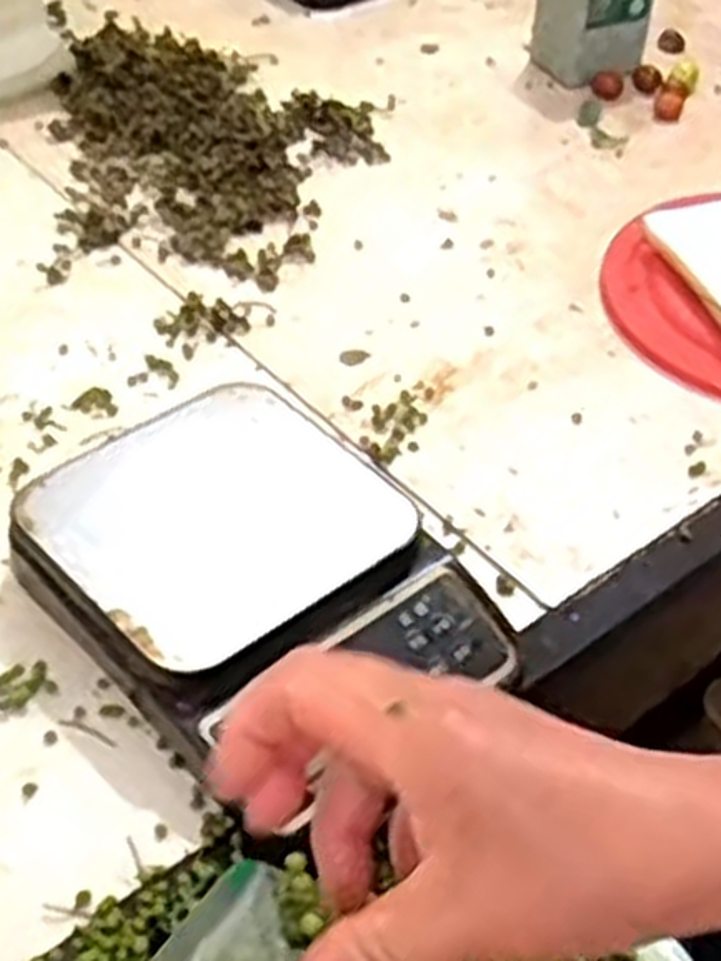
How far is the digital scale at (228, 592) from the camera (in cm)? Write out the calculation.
Edges: (11, 508), (516, 670)
Actual span ≈ 24.4 cm
Span in the image = √((516 − 11)² + (670 − 508)²) = 530 px
Focal length ≈ 1240 px
Depth = focal length × actual span ÷ span in the image = 1240 × 24.4 ÷ 530 = 57.1 cm
